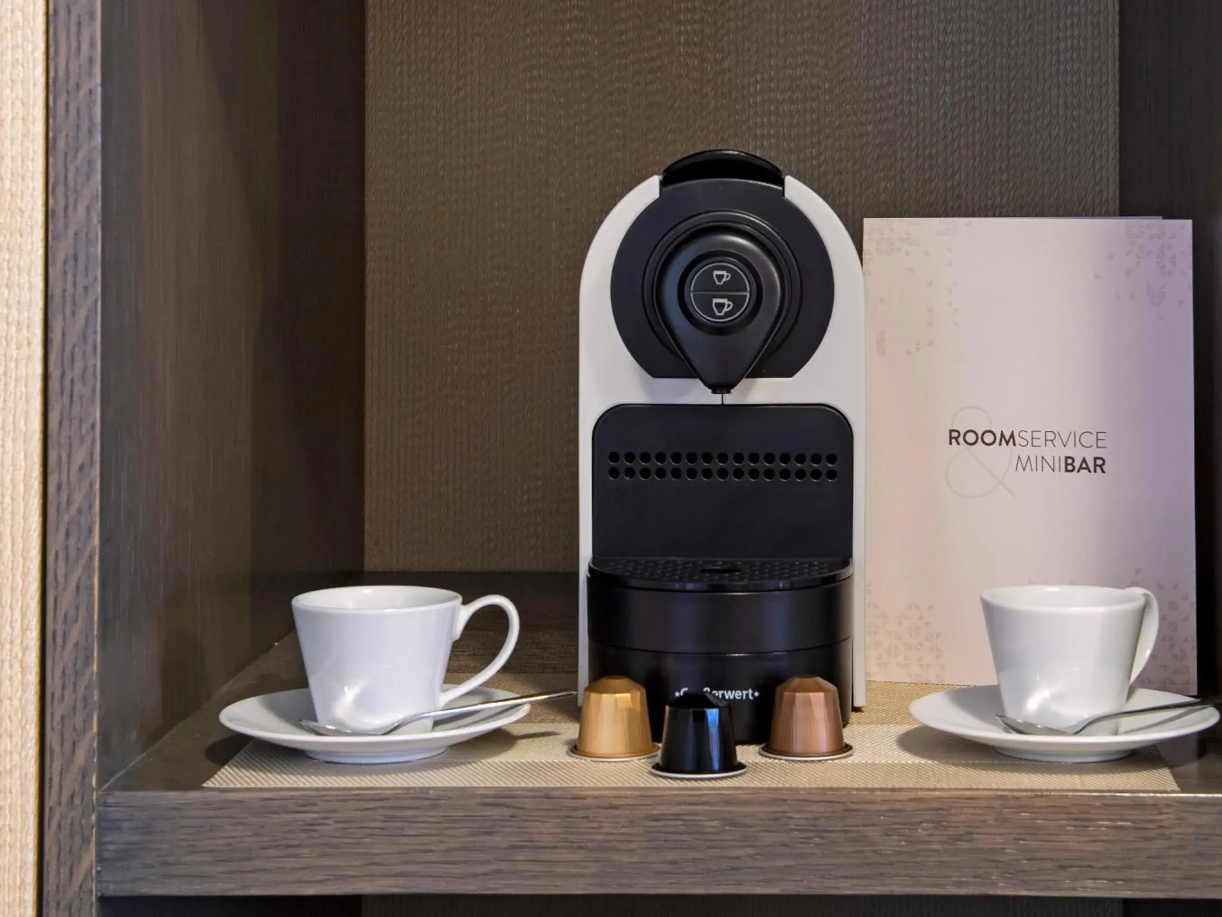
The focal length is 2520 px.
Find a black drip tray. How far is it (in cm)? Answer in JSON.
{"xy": [718, 574], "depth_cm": 107.6}
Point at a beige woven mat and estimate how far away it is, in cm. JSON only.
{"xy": [559, 722], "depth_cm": 108.8}
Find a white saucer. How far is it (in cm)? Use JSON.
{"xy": [364, 747], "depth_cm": 101.1}
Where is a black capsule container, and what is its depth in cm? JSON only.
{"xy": [720, 630], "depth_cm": 105.5}
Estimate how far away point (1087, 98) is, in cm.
140.2
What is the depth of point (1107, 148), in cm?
140.1
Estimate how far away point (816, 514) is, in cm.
112.3
